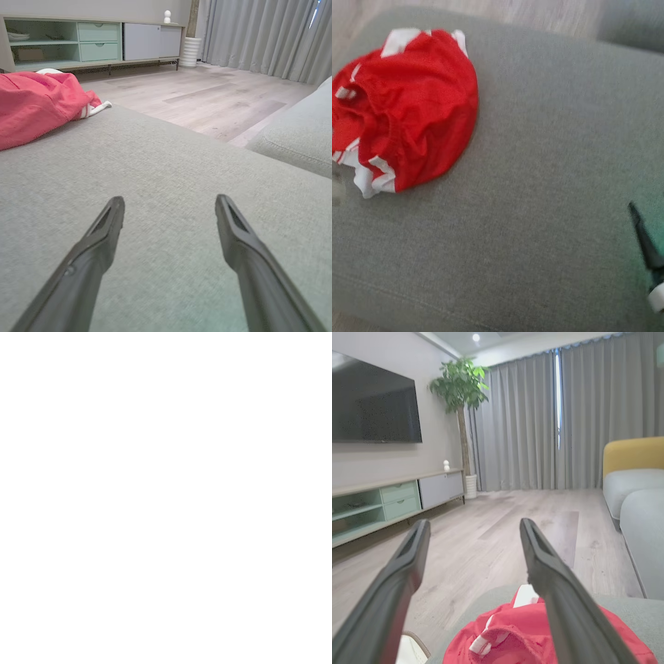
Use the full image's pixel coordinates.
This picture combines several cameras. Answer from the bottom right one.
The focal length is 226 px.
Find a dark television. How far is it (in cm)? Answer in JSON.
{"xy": [362, 401], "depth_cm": 200.3}
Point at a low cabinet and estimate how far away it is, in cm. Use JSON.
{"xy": [362, 507], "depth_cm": 183.0}
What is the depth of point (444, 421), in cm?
326.4
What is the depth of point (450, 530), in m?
2.111
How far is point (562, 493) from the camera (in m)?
3.208
